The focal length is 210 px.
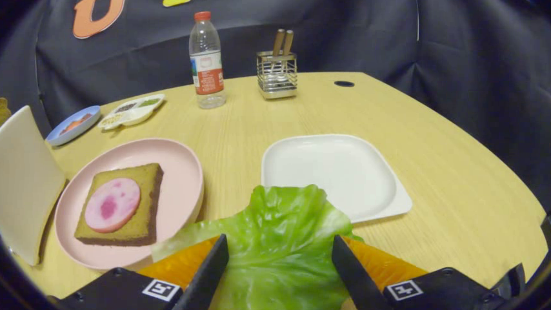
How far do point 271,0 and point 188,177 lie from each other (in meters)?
0.76

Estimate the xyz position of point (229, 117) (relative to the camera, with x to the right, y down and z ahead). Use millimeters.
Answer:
(-87, -80, 380)

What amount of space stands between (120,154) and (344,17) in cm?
88.4

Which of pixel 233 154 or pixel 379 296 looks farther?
pixel 233 154

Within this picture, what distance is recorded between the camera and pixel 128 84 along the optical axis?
0.62 meters

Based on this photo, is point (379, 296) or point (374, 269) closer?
point (379, 296)

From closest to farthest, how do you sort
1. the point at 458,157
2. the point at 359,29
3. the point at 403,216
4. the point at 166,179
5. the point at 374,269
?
the point at 374,269 < the point at 403,216 < the point at 166,179 < the point at 458,157 < the point at 359,29

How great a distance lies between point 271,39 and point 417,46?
2.178ft

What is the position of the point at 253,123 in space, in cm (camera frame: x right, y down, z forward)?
(-3.9, -6.2, 35.4)

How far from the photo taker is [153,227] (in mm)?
157

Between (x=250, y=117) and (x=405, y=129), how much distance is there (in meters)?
0.29

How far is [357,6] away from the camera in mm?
576

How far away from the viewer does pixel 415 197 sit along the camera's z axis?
188mm

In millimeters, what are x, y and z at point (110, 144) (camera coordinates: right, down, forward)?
(-329, -21, 314)

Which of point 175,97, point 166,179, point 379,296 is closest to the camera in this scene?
point 379,296

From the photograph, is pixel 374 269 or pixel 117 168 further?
pixel 117 168

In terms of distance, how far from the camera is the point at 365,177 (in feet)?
0.72

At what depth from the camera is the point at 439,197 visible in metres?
0.18

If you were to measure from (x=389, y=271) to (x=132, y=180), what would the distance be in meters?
0.25

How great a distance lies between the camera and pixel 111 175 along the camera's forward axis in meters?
0.20

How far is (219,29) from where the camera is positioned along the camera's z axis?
1.958ft

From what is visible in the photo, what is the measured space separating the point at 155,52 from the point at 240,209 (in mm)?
757

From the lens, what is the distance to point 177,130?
34.9 cm
